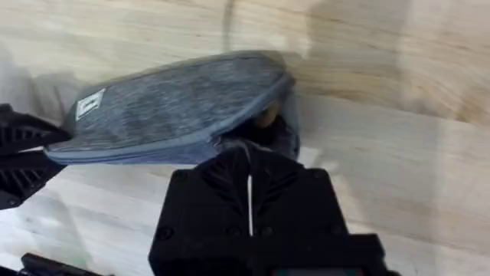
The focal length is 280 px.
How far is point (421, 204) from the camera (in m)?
0.28
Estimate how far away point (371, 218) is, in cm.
29.8
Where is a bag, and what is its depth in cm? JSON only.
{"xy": [201, 106], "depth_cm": 22.7}
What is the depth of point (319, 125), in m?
0.26
